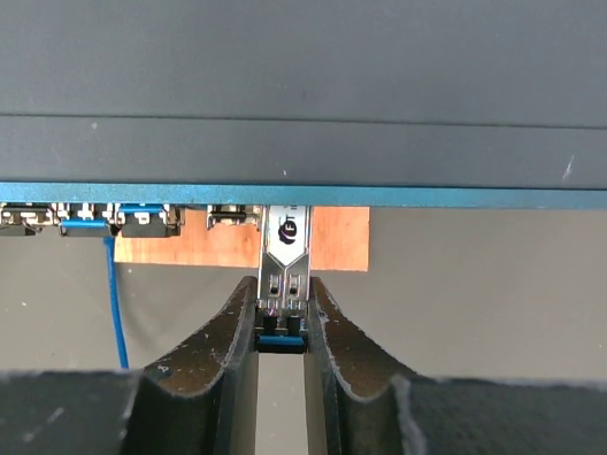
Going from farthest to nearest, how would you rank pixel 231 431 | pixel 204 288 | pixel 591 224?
pixel 591 224
pixel 204 288
pixel 231 431

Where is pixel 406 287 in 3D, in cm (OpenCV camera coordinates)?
(9.5, 5.6, 41.9)

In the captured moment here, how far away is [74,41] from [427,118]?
88 millimetres

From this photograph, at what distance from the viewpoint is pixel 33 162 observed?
0.345 ft

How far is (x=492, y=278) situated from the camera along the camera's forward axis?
0.429m

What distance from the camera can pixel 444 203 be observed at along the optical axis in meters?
0.115

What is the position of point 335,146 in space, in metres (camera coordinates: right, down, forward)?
(0.008, -0.020, 0.111)

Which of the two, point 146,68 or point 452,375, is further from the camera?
point 452,375

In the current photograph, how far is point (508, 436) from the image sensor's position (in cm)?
3.2

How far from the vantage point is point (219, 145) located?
4.28 inches

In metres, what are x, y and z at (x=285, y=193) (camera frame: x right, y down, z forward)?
(-0.004, -0.008, 0.111)

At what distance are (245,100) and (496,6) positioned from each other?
0.223 feet

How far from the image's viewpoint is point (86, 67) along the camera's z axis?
0.347 feet

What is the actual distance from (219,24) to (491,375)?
0.416m

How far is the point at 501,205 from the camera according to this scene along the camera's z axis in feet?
0.380

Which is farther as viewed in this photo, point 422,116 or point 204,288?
point 204,288

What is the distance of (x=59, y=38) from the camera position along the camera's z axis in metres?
0.105

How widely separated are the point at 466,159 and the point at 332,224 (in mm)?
293

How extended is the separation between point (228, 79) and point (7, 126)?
0.176 ft

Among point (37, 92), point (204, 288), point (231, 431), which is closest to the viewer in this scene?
point (231, 431)

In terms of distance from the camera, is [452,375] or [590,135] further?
[452,375]

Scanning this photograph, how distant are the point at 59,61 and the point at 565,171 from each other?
12.8 centimetres

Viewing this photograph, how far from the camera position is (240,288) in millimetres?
134
